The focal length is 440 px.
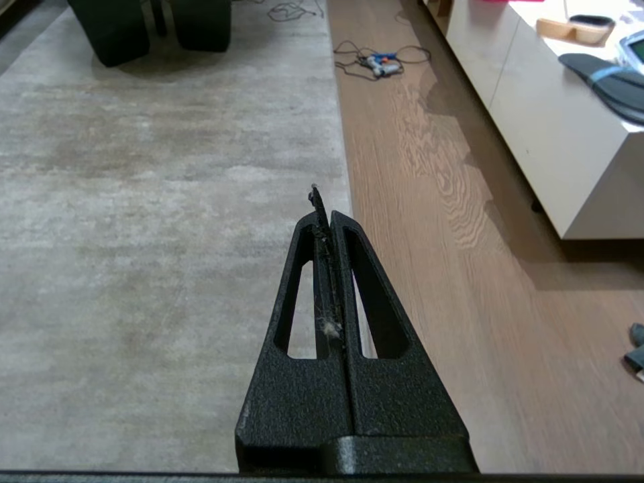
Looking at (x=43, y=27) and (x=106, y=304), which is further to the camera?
(x=43, y=27)

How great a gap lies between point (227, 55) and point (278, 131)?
0.644m

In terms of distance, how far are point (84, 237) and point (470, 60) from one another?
4.655 ft

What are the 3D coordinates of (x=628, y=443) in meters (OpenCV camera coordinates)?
(0.578, 0.382, 0.854)

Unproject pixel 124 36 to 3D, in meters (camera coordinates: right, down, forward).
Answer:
(-0.829, -0.859, 1.770)

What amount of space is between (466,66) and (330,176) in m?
0.720

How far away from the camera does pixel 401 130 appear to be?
1553 millimetres

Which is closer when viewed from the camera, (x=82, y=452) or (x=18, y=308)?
(x=82, y=452)

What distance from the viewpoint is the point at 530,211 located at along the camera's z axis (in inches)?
50.83

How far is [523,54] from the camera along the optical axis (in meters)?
1.222

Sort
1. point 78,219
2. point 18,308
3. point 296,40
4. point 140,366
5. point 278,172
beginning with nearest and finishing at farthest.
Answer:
point 140,366, point 18,308, point 78,219, point 278,172, point 296,40

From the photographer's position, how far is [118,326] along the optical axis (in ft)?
3.177

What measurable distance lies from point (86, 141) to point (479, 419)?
1436 millimetres

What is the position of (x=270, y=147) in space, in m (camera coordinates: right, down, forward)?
(-0.177, -0.314, 1.455)

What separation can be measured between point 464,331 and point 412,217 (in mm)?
376

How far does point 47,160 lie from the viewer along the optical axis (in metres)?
1.367

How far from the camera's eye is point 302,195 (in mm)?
1208

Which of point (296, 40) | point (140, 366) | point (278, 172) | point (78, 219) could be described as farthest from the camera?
point (296, 40)

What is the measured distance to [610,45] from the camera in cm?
108.6

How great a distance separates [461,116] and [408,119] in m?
0.196

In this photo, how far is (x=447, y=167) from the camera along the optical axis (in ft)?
4.654

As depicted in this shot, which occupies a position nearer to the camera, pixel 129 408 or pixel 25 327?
pixel 129 408

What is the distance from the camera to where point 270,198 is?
1.283 meters
